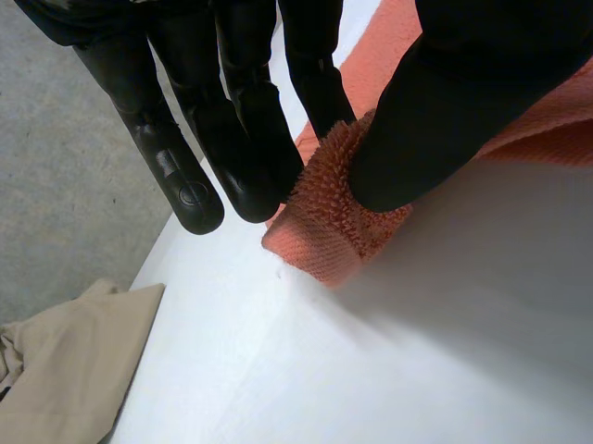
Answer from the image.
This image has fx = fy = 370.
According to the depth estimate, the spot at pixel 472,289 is 12.5 centimeters from the camera.
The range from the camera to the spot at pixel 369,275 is 17.0 centimeters.
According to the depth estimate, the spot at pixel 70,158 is 61.9 centimeters from the camera.
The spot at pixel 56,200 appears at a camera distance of 62.0 centimeters.
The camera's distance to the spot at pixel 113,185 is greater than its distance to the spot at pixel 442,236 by 50.8 centimeters.
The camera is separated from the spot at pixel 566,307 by 10.0 centimeters.
